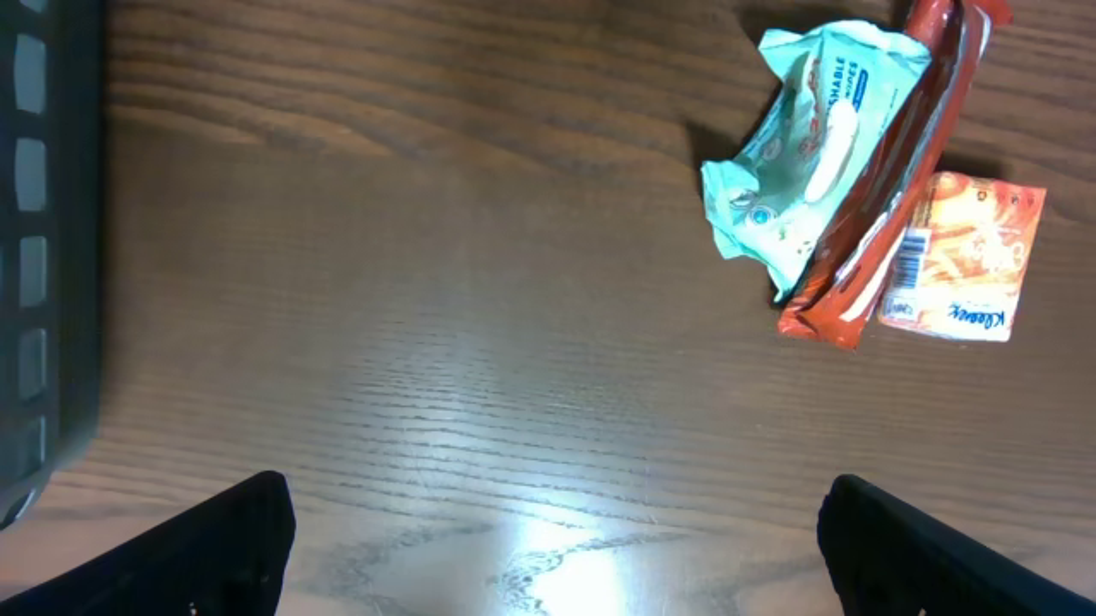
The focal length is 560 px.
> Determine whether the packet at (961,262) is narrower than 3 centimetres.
No
